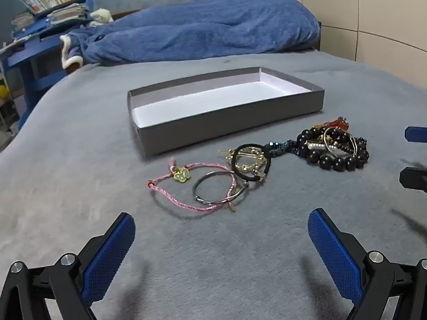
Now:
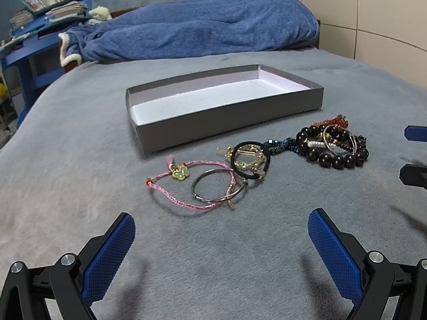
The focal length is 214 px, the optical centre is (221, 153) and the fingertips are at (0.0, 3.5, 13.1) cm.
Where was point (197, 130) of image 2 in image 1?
[198, 133]
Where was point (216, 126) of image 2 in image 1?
[218, 129]
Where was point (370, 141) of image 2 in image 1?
[371, 143]
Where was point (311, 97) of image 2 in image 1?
[311, 100]
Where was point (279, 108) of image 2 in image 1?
[281, 110]
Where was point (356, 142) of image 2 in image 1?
[356, 144]
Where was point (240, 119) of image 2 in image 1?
[242, 122]
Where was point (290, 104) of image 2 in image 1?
[291, 106]
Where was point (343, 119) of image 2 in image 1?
[344, 121]
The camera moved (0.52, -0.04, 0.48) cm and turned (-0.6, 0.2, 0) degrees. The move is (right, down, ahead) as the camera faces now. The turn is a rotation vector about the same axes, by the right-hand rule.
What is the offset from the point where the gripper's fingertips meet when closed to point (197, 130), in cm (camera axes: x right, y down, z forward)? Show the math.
Match in image 1: (198, 133)
Lens distortion: small
Without the rotation = (198, 133) rotated by (0.6, -0.2, 0) degrees = (197, 131)
Shift in y = 131 - 130 = 1 px, too small to triangulate
Estimated depth: about 24.2 cm
Right of the camera = (x - centre x) * depth / focal length = (197 - 221) * 24.2 / 214 = -2.7 cm
Down from the camera = (y - centre y) * depth / focal length = (130 - 153) * 24.2 / 214 = -2.6 cm
From the fingertips = (right, down, depth) - fingertips = (-2.7, -2.6, 24.2) - (0.0, 3.5, 13.1) = (-2.7, -6.1, 11.1) cm
Between the fingers? no
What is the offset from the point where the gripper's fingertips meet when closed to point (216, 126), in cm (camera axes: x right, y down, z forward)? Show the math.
Match in image 1: (218, 129)
Lens distortion: small
Without the rotation = (218, 129) rotated by (0.6, -0.2, 0) degrees = (217, 127)
Shift in x = 217 - 216 = 1 px, too small to triangulate
Estimated depth: about 25.2 cm
Right of the camera = (x - centre x) * depth / focal length = (216 - 221) * 25.2 / 214 = -0.6 cm
Down from the camera = (y - centre y) * depth / focal length = (126 - 153) * 25.2 / 214 = -3.2 cm
From the fingertips = (right, down, depth) - fingertips = (-0.6, -3.2, 25.2) - (0.0, 3.5, 13.1) = (-0.6, -6.7, 12.1) cm
Between the fingers? no
